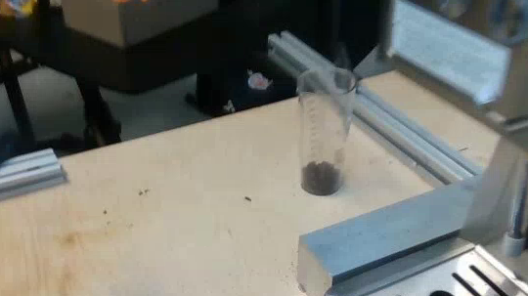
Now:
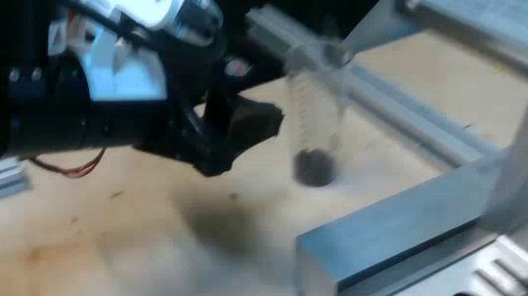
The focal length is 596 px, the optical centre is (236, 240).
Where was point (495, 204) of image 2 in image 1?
[473, 218]
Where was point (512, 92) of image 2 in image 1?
hidden
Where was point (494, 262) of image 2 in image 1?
[469, 267]
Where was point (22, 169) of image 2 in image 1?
[60, 165]
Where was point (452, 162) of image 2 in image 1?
[444, 180]
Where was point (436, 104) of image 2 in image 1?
[436, 127]
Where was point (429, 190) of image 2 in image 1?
[420, 203]
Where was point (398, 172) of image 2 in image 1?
[396, 186]
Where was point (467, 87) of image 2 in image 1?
hidden
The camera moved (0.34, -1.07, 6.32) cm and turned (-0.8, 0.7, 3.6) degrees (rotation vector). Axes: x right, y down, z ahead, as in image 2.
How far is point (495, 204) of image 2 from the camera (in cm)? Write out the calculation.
Same point in image 1: (473, 218)
Lens distortion: small
Corrected for the turn = (473, 218) rotated by (0.8, -0.7, -3.6) degrees = (463, 195)
Shift in x = 463 - 495 = -32 px
Pixels from centre = 463 - 236 = 227 px
Depth = (focal length × move right - pixels from centre × move ahead) / shift = (596 × 0.34 - 227 × 6.32) / (-32) = (202.64 - 1434.64) / (-32) = -1232 / (-32) = 38.5 cm
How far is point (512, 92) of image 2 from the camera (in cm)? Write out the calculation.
Same point in image 1: hidden, so can't triangulate
Depth ≈ 62.0 cm
